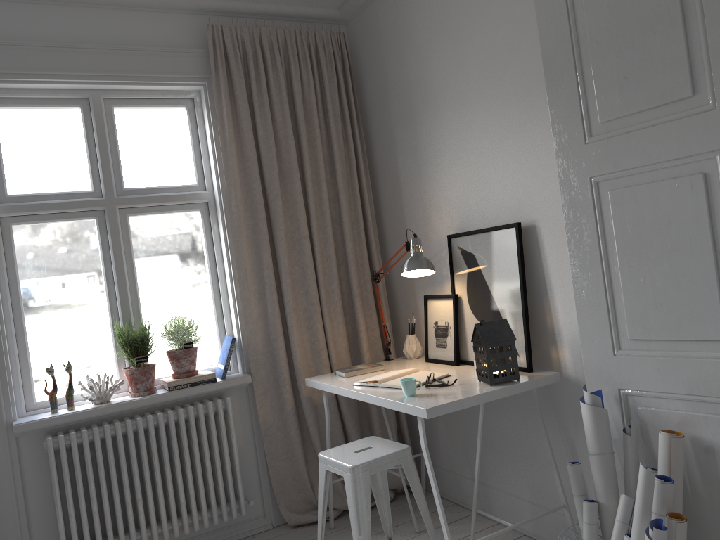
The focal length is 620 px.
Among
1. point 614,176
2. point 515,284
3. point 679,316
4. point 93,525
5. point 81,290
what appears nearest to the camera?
point 679,316

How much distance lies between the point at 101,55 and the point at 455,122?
1.74 m

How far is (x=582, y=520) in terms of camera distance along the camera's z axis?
205 centimetres

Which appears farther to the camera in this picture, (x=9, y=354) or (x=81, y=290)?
(x=81, y=290)

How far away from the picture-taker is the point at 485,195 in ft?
9.14

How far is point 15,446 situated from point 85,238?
1006mm

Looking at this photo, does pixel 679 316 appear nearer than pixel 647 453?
Yes

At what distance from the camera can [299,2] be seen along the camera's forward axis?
345 cm

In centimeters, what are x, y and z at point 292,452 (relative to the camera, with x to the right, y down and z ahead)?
(-35, 96, 325)

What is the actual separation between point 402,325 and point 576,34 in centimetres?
190

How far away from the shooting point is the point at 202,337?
3.31m

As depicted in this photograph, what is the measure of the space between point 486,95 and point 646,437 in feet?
4.96

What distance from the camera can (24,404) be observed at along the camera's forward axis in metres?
2.88

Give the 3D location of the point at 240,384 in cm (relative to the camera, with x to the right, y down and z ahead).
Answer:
(-61, 59, 318)

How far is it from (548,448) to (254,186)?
188cm

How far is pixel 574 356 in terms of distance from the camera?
2442 millimetres

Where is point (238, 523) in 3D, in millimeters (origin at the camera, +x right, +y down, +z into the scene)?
(-625, 1318, 3215)

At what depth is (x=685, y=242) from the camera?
1870 mm

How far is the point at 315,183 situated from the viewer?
11.3ft

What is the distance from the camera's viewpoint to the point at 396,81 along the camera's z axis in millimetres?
3306

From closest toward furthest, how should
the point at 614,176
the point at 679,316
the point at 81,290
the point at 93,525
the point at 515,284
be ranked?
the point at 679,316
the point at 614,176
the point at 515,284
the point at 93,525
the point at 81,290

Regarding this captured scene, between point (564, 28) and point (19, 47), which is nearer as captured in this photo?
point (564, 28)

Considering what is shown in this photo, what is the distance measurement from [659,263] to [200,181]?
2.31 meters
